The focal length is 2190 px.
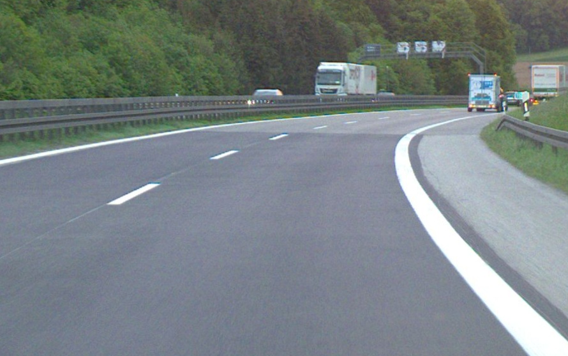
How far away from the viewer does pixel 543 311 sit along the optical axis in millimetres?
14978

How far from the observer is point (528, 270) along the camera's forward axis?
1851 centimetres

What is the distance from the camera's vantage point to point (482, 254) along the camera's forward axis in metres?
19.9

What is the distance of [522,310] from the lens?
15.1 metres

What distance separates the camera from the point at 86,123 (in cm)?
5606

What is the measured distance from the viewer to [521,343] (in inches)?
514

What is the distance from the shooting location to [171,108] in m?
72.1
